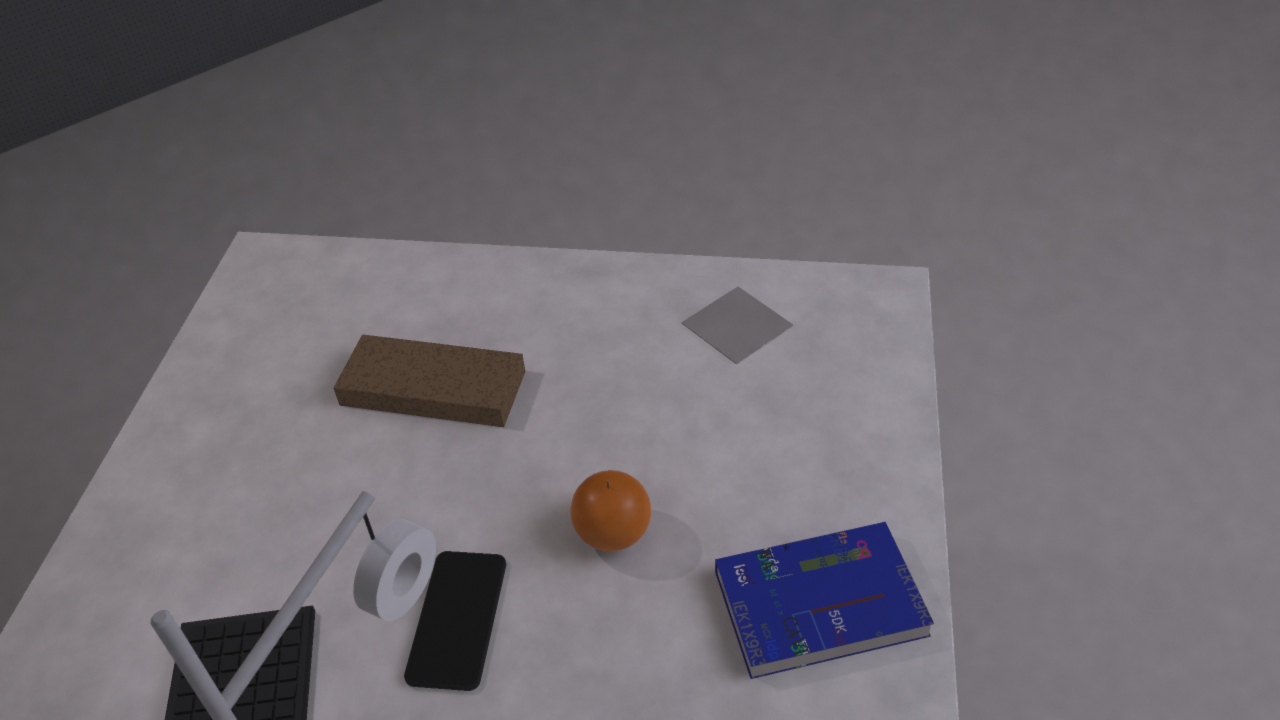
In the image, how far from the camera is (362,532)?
48.00 inches

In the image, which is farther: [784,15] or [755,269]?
[784,15]

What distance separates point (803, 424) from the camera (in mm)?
1299

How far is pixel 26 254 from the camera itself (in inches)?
120.15

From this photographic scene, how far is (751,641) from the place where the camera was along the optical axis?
108.1cm

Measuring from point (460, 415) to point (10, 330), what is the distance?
205.0cm

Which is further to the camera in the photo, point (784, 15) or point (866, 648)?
point (784, 15)

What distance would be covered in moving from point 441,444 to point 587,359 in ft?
0.68

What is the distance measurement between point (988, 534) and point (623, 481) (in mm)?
1357

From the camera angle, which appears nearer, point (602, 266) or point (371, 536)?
point (371, 536)

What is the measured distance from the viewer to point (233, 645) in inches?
43.69

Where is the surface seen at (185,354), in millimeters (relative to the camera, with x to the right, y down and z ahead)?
(-567, -7, 1424)

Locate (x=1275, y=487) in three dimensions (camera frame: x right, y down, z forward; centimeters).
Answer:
(130.2, 26.1, 233.9)

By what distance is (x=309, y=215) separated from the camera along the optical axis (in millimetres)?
3118

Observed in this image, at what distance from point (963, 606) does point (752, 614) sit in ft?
3.97

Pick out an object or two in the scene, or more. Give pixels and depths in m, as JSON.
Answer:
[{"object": "phone", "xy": [456, 621], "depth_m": 1.128}]

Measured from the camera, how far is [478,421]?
131.6 centimetres

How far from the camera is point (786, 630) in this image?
1.09m
